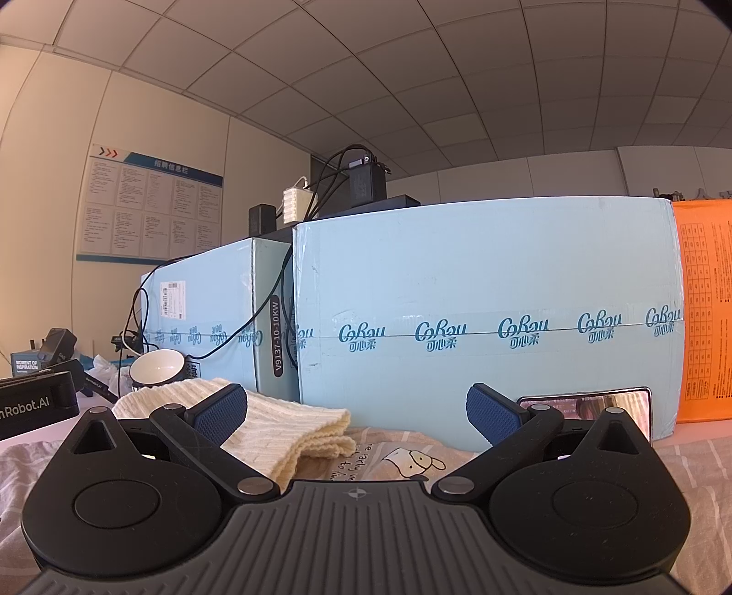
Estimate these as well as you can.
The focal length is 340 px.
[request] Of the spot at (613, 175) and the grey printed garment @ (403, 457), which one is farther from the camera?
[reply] spot at (613, 175)
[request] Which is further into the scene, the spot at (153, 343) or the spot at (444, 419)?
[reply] spot at (153, 343)
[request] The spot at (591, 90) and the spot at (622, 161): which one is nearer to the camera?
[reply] spot at (591, 90)
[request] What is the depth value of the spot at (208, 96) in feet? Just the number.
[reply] 7.1
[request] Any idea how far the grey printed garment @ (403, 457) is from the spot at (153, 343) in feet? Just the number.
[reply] 2.1
